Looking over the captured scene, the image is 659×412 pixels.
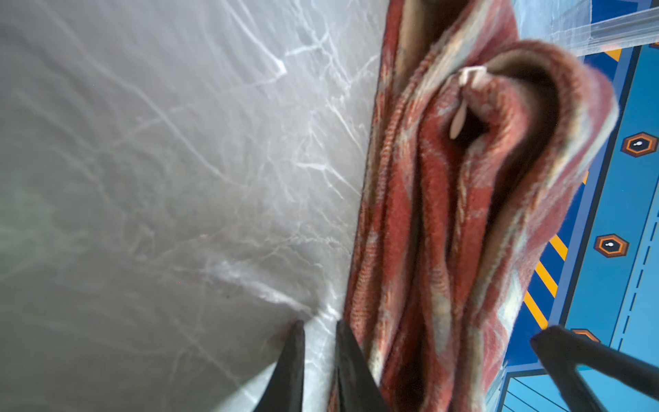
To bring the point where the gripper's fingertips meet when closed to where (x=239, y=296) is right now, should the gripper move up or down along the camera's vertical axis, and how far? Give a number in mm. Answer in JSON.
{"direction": "up", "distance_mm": 21}

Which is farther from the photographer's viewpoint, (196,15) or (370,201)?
(370,201)

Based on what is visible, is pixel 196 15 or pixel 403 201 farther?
pixel 403 201

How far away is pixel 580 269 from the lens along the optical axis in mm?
508

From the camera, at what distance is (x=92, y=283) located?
0.05 meters

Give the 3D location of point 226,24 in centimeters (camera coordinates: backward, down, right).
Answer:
(-6.0, -4.3, -2.5)

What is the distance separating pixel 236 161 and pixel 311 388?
0.10 m

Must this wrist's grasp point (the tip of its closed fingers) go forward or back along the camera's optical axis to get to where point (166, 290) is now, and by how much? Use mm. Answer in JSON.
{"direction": "back", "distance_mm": 31}

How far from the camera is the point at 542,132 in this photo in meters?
0.07

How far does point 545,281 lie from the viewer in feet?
1.79

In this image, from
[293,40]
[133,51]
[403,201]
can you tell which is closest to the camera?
[133,51]

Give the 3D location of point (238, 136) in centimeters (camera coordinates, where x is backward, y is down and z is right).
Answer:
(-6.8, -1.8, -2.4)

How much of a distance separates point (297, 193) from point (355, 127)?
0.119ft

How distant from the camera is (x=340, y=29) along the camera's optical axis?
0.08 metres

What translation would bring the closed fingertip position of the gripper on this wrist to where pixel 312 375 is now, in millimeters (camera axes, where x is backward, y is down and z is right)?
(-15, 26, -3)

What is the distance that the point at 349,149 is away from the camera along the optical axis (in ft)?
0.32

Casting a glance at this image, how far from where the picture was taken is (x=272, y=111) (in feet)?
0.24

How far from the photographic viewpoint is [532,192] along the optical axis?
0.07m

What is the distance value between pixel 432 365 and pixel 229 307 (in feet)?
0.29

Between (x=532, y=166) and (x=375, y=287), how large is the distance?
7.2cm

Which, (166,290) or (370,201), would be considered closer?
(166,290)

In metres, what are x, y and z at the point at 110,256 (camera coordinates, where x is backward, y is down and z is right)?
(-0.054, 0.012, -0.050)

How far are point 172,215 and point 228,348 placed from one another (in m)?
0.05

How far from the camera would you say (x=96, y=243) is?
0.172 ft

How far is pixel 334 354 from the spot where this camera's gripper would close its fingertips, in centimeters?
3.2

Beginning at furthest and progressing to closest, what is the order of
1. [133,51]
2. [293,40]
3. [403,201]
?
[403,201] → [293,40] → [133,51]

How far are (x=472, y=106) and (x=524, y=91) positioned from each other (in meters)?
0.01
